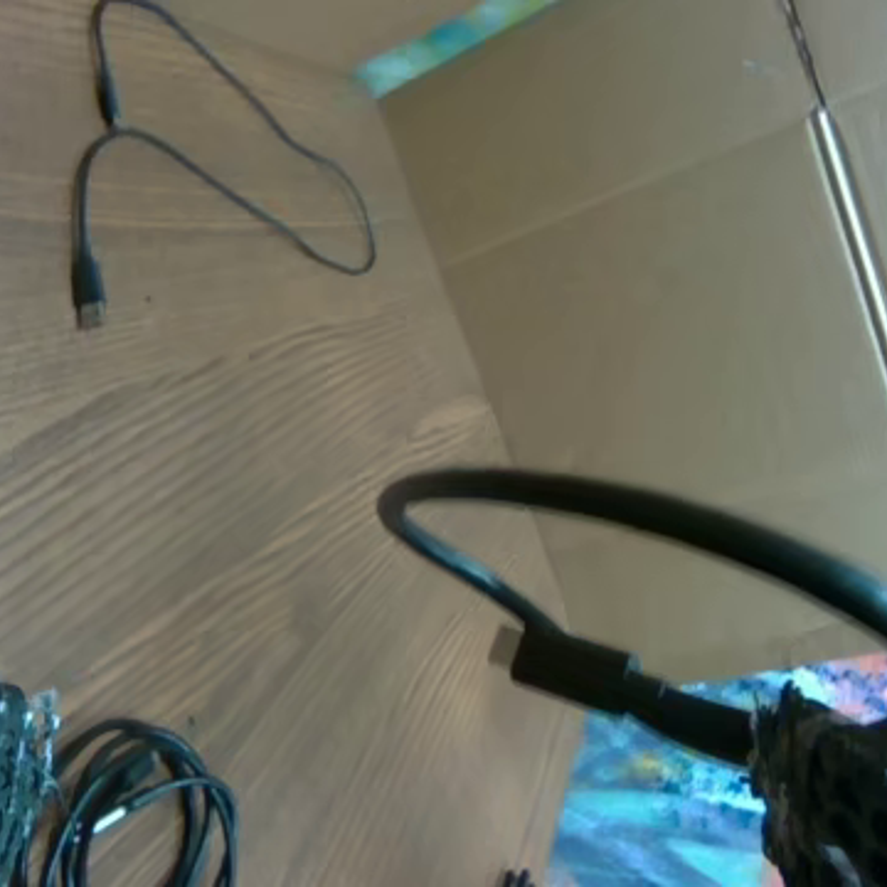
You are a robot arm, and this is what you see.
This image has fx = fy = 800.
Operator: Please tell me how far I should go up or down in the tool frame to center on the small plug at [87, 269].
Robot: 33 millimeters down
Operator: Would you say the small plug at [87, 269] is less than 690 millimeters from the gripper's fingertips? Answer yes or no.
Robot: Yes
